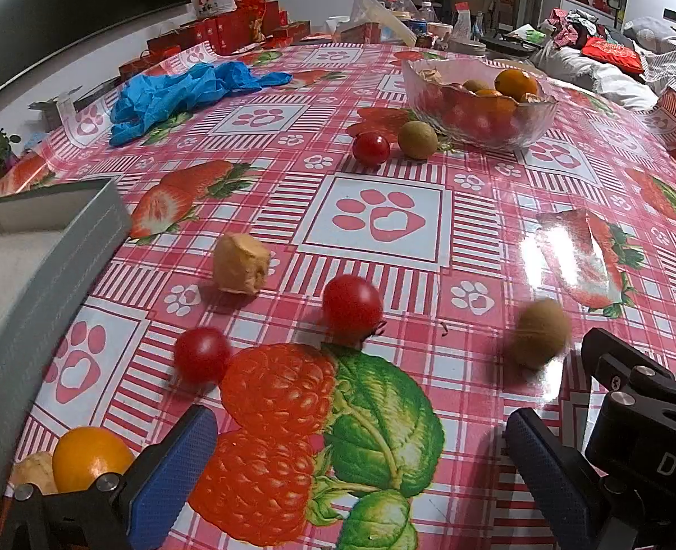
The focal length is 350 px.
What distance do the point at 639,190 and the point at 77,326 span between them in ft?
1.350

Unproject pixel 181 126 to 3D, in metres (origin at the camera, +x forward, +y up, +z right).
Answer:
(0.295, 0.149, -0.154)

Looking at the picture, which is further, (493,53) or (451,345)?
(493,53)

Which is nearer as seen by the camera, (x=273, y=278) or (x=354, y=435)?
(x=354, y=435)

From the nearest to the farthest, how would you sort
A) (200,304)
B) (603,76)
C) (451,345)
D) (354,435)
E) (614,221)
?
(354,435), (451,345), (200,304), (614,221), (603,76)

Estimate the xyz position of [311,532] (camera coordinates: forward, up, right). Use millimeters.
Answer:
(85, -78, -9)

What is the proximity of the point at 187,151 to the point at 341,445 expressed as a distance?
24.9cm

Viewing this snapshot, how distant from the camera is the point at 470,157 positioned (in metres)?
0.224

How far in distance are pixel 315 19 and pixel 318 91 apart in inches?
168.23

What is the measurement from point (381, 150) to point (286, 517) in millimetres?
195

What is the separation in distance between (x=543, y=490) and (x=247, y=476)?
9.2 cm

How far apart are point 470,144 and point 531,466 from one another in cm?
21.9

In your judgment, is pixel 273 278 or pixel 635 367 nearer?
pixel 635 367

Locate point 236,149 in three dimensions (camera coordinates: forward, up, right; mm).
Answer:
(243, 95, -77)

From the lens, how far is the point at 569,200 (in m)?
0.190

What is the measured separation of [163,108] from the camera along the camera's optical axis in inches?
11.65

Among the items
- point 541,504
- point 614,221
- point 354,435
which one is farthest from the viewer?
point 614,221

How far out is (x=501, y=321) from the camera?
133mm

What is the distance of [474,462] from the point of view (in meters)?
0.096

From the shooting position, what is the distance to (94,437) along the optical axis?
0.078m

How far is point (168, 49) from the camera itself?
4.214 ft

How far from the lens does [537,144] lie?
0.801 ft

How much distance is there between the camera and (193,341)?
113 millimetres
